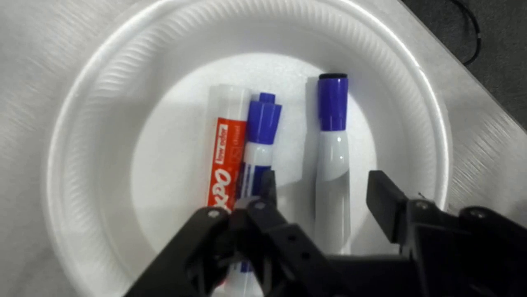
<question>How wide should I open the fingers to get around the blue cap at (x=332, y=81), in inches? Number only.</question>
<answer>0.7</answer>
<question>What's the depth of the blue cap at (x=332, y=81) in this frame, in inches? Number only.</question>
<answer>6.7</answer>
<question>Give me a length estimate for the blue cap at (x=332, y=81). [inches] Number only.</question>
<answer>1.3</answer>
